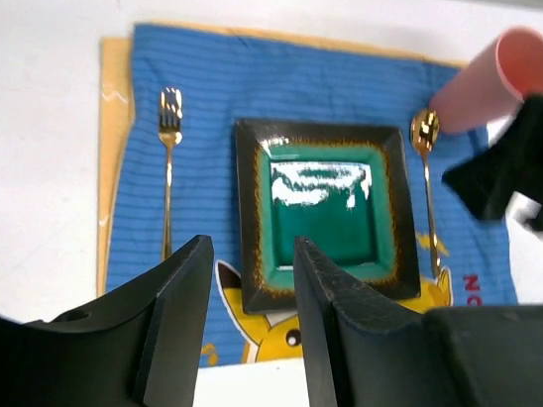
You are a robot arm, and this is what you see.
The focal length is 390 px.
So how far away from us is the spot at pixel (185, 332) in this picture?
4.1 inches.
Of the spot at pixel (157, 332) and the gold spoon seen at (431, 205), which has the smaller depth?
The spot at pixel (157, 332).
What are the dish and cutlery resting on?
A blue cloth with a cartoon print
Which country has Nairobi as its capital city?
Nairobi is the capital of Kenya.
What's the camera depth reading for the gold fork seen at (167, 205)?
16.0 inches.
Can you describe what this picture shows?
A gripper's black fingers reach over a place setting with a square green and dark-rimmed plate, a gold fork, a gold spoon and a pink cup on or beside a blue cloth, with another dark object at the right edge.
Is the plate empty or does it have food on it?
Empty
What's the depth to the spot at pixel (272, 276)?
16.1 inches.
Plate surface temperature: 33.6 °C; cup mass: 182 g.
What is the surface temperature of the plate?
The plate's surface temperature is 33.6 °C.
